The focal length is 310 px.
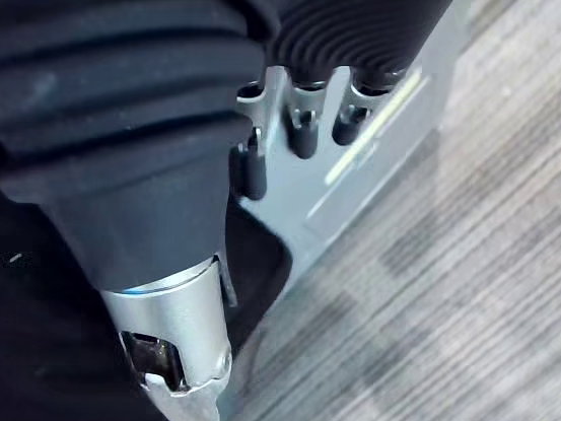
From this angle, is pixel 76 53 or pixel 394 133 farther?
pixel 394 133

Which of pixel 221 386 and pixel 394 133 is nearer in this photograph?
pixel 221 386

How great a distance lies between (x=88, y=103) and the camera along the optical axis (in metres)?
0.044

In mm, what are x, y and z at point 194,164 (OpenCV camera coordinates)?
(-15, -8, 55)

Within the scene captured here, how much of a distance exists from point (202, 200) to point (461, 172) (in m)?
0.286

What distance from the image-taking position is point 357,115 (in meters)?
0.135

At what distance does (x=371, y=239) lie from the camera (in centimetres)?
29.5

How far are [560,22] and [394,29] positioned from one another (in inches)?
12.85

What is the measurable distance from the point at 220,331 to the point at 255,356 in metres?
0.258

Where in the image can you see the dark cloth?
(13, 331)

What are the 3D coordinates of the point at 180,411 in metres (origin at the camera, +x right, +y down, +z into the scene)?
(-0.026, 0.053, 0.076)

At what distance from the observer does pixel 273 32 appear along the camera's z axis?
6.4 centimetres

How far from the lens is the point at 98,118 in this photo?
45 millimetres

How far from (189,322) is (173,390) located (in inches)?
0.78

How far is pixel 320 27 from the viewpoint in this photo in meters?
0.077

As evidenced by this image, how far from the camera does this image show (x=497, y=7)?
0.309 metres

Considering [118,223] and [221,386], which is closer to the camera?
[118,223]

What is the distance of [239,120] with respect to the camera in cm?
6.1
